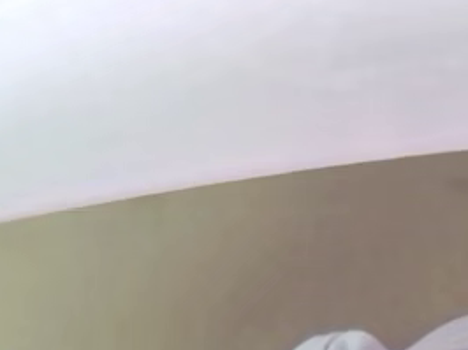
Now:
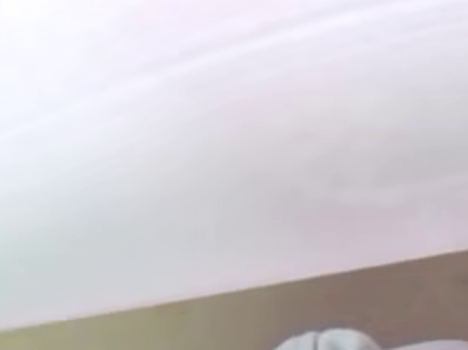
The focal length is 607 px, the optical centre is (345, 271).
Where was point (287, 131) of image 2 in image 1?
[282, 21]
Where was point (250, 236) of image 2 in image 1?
[233, 128]
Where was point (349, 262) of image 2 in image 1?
[334, 157]
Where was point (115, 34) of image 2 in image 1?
out of view
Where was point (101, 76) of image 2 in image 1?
out of view
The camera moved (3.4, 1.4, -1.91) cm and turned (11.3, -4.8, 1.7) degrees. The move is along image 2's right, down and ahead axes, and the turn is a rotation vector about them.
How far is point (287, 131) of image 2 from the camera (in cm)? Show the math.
Match in image 1: (282, 21)
Lens distortion: too large to triangulate
Depth by eye ≈ 50.7 cm
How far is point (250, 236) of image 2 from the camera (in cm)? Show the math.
Match in image 1: (233, 128)
Lens distortion: too large to triangulate
Depth by eye ≈ 59.1 cm
